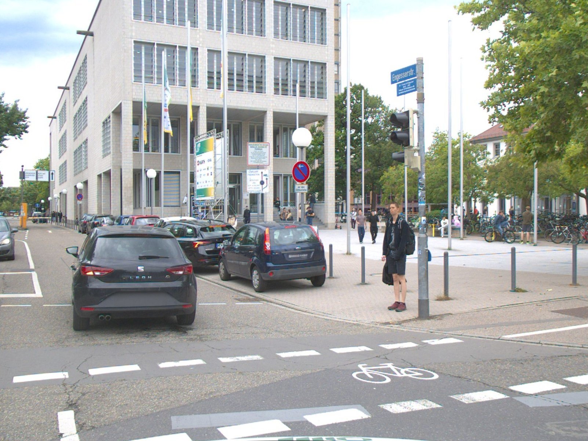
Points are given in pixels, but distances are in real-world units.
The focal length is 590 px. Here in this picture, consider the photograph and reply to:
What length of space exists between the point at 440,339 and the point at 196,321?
11.0 feet

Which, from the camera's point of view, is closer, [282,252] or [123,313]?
[123,313]

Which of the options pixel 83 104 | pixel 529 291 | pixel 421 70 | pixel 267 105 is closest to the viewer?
pixel 421 70

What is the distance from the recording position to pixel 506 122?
15486 mm

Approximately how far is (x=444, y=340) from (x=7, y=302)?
794 cm

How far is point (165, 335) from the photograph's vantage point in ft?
26.4

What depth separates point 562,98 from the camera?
12.3m

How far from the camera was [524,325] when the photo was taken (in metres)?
8.68

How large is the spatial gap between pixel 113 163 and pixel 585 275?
3916 centimetres

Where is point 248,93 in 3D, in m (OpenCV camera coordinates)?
(-3.61, -9.67, 47.39)

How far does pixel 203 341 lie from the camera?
25.4ft

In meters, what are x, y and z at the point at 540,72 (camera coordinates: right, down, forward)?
(5.04, -2.87, 12.11)

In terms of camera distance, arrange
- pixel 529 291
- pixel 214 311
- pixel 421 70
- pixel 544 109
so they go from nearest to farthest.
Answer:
pixel 421 70, pixel 214 311, pixel 529 291, pixel 544 109

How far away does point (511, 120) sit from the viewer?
605 inches

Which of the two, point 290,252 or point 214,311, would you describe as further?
point 290,252

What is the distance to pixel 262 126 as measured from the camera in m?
52.6

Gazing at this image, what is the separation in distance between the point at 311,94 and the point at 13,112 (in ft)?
110

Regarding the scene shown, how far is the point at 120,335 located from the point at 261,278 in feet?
16.5

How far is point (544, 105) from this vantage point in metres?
13.3

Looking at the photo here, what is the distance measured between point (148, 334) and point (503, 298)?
21.0 feet

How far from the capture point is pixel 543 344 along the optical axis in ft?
24.9

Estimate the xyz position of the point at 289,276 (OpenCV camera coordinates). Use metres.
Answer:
(-0.09, 1.14, 12.77)
